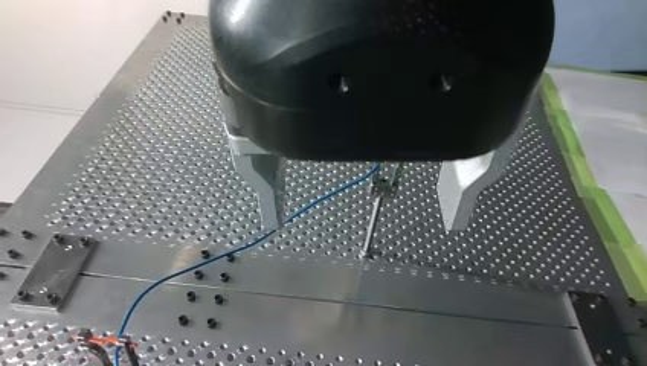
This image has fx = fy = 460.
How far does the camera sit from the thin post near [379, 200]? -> It's 20.7 inches away.
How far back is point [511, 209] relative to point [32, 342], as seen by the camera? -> About 8.6 inches.
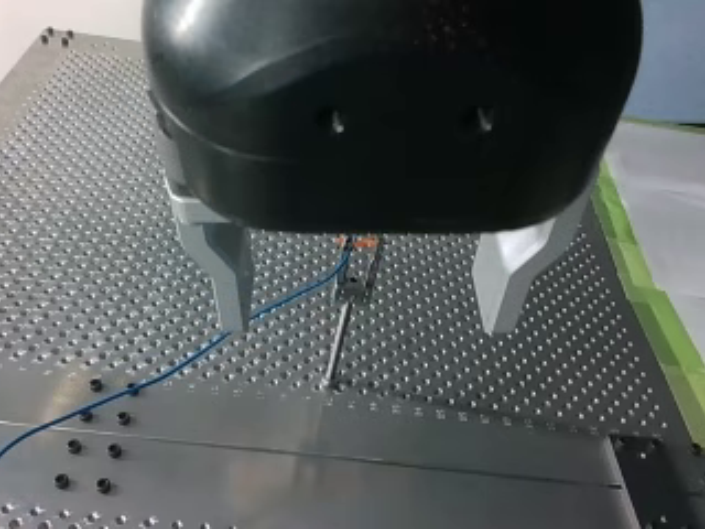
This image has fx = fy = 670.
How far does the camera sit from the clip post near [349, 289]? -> It's 20.2 inches away.
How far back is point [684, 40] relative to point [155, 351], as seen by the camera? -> About 20.2 inches.
